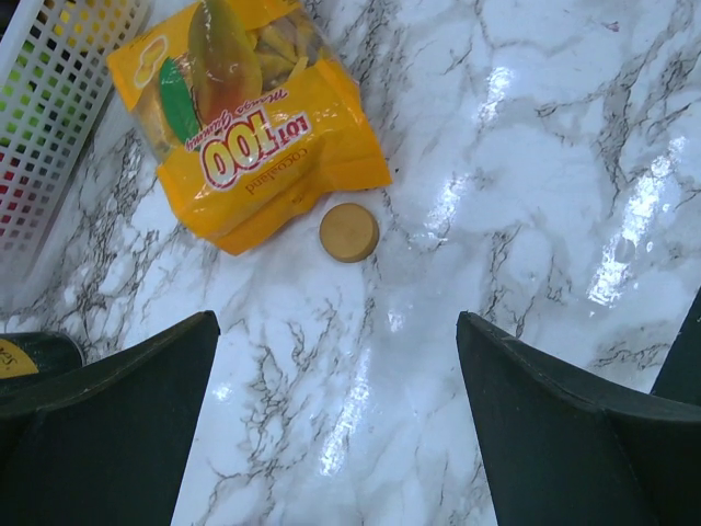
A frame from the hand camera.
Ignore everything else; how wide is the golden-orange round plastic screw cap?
I'd say 1.6 in.
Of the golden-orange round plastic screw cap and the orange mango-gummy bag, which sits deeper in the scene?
Looks like the golden-orange round plastic screw cap.
